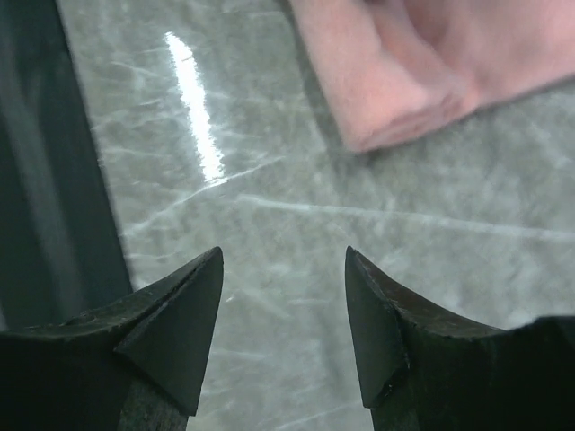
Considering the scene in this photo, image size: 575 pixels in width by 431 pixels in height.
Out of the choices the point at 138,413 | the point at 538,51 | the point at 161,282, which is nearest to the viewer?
the point at 138,413

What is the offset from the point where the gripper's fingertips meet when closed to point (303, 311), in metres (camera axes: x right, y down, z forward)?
(0.012, 0.060, 0.135)

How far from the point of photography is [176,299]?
9.3 cm

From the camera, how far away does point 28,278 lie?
291 mm

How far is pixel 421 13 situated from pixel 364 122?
0.126 metres

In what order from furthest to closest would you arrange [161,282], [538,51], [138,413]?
[538,51] > [161,282] > [138,413]

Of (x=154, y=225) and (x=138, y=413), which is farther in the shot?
(x=154, y=225)

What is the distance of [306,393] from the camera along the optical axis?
0.284 meters

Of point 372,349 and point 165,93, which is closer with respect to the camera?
point 372,349

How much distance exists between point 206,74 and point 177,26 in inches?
1.84

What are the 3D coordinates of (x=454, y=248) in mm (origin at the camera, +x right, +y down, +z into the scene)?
(126, 27, 279)

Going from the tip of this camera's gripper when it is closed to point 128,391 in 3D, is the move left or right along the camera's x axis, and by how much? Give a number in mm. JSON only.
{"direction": "left", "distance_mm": 27}

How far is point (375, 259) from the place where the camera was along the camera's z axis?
0.924 ft

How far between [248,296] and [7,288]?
202 millimetres

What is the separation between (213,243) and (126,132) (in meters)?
0.117

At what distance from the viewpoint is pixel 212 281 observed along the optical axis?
0.430 ft

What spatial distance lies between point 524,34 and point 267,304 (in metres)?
0.295

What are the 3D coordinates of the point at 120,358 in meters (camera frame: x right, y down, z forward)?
(-0.032, 0.027, 0.064)

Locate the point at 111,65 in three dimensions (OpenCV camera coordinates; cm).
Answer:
(-15.2, -12.3, 29.0)

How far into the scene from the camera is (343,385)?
11.15 inches

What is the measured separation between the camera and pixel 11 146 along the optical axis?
29.0 cm

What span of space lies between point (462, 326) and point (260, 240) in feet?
0.734

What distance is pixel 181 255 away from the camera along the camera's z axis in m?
0.288

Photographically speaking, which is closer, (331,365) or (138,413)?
(138,413)

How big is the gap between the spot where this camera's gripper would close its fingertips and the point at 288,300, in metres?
0.145

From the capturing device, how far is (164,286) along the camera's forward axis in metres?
0.101

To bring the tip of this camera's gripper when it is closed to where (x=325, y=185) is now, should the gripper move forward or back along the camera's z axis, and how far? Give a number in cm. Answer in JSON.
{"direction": "forward", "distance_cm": 13.4}
